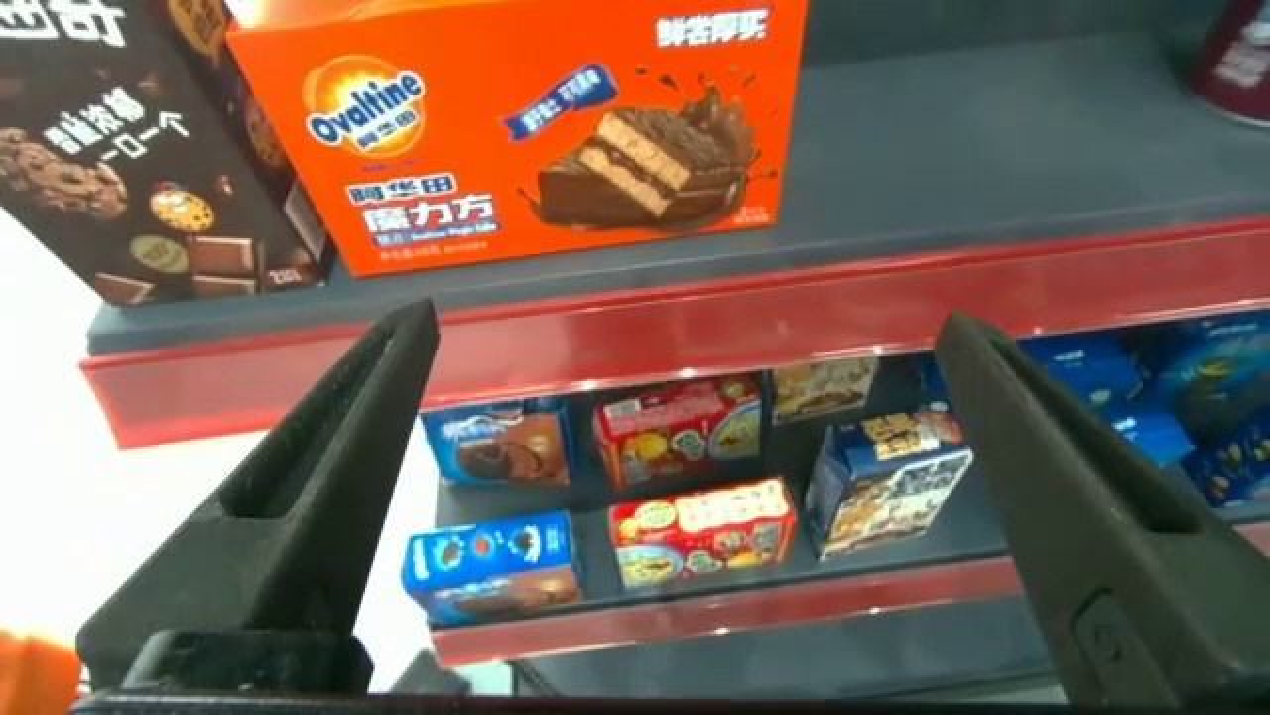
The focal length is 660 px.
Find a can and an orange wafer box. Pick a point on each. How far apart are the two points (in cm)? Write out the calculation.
Can: pixel (1233, 70), depth: about 29.3 cm
Orange wafer box: pixel (505, 128), depth: about 21.3 cm
Gap across the image: about 31.3 cm
Depth gap = 29.3 - 21.3 = 8.0 cm
Total distance = sqrt(gap across the image^2 + depth gap^2) = sqrt(31.3^2 + 8.0^2) = 32.3 cm
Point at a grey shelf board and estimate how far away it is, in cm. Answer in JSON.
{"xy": [977, 147], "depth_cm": 29.6}
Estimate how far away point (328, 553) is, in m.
0.086
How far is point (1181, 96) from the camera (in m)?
0.317
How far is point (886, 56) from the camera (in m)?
0.349
